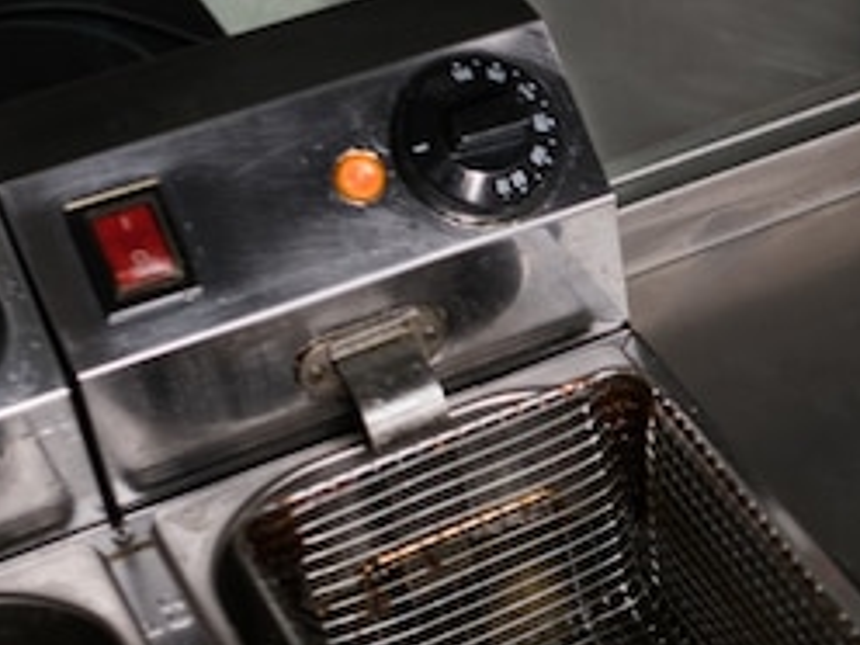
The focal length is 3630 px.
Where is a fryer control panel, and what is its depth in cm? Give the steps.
Location: (303, 220)
Edge pixels: (39, 296), (587, 136)
Size in pixels = sqrt((587 - 39)^2 + (296 - 136)^2) = 571 px
Physical size ≈ 17.4 cm
Depth = focal length * physical size / size in pixels = 3630 * 17.4 / 571 = 110.6 cm
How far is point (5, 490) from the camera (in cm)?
109.9
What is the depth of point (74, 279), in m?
1.083
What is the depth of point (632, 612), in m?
1.184
